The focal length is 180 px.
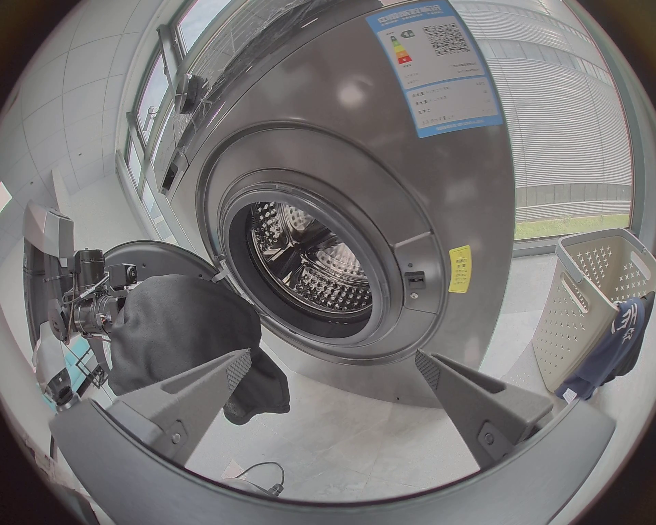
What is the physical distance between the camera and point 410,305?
20.2 cm

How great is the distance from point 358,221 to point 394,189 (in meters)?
0.05

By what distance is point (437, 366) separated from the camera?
0.08 metres

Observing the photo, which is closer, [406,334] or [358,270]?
[406,334]

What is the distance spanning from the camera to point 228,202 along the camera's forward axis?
0.787 ft

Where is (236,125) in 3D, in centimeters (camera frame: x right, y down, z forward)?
(-10.4, -15.3, 15.5)

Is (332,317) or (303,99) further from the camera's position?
(332,317)

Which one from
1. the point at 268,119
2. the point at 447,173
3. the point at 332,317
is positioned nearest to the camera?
the point at 447,173

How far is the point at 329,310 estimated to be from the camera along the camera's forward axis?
411 mm

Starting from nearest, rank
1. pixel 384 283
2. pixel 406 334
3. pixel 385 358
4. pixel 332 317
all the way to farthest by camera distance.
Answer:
pixel 384 283, pixel 406 334, pixel 385 358, pixel 332 317

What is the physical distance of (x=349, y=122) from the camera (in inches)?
4.66

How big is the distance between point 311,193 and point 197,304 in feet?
0.56

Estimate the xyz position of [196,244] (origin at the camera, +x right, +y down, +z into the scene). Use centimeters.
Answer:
(-32.4, -4.1, 37.4)

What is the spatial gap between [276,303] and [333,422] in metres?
0.41

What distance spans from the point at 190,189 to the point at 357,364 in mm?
475

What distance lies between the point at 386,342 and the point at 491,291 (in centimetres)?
18.0

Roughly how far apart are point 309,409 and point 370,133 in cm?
69.8

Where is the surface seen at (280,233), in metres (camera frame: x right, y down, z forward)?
(-0.173, -0.102, 0.619)

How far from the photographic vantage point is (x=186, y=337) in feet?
0.47

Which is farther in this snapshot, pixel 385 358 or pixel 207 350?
pixel 385 358

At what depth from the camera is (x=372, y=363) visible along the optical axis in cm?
31.6

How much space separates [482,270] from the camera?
0.13 m

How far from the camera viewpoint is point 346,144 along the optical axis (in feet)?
0.43
